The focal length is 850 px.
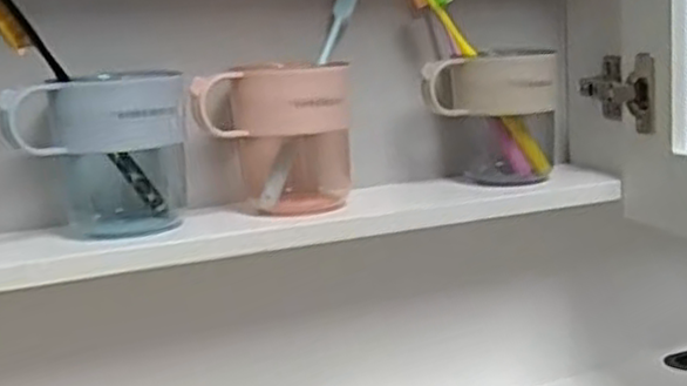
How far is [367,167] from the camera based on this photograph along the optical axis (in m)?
0.696

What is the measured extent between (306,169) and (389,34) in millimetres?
138

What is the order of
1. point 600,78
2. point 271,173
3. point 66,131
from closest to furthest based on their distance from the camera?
point 66,131 → point 271,173 → point 600,78

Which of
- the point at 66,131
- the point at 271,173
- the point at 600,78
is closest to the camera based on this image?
the point at 66,131

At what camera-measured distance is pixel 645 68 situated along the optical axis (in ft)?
1.973

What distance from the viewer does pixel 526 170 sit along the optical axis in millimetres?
657

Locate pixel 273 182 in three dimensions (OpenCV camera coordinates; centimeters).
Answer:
(-4.9, -0.8, 60.5)

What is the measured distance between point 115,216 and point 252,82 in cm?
12.8

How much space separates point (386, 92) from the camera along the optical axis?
0.684m

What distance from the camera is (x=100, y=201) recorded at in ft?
1.903

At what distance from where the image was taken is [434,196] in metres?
0.648

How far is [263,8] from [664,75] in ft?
1.033

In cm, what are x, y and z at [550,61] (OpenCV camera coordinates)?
(15.8, -10.1, 63.4)

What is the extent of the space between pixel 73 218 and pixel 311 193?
0.160m

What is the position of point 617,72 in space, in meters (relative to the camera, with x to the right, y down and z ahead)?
(0.214, -0.094, 0.643)

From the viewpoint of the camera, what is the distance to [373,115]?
68.9 centimetres

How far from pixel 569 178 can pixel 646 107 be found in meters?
0.097

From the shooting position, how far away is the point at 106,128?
1.807ft

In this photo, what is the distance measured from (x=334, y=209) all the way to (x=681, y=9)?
11.25 inches

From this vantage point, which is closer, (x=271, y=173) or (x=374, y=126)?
(x=271, y=173)

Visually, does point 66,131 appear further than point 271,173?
No

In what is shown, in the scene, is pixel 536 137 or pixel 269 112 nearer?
pixel 269 112

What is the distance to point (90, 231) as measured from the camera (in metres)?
0.579
